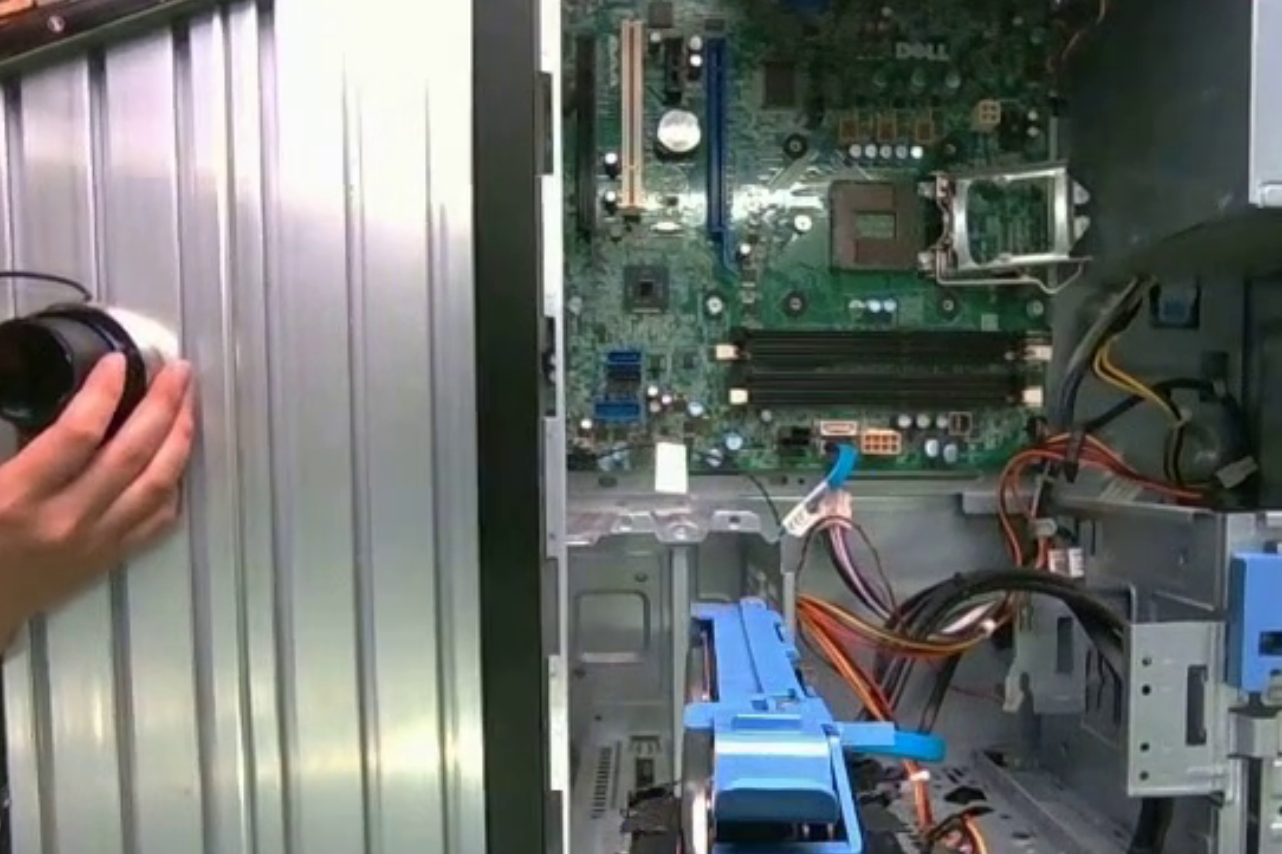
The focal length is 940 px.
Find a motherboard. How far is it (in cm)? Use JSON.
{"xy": [765, 315], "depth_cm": 45.1}
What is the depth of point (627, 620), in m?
0.468
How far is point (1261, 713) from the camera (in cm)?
31.9
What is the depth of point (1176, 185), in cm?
36.1
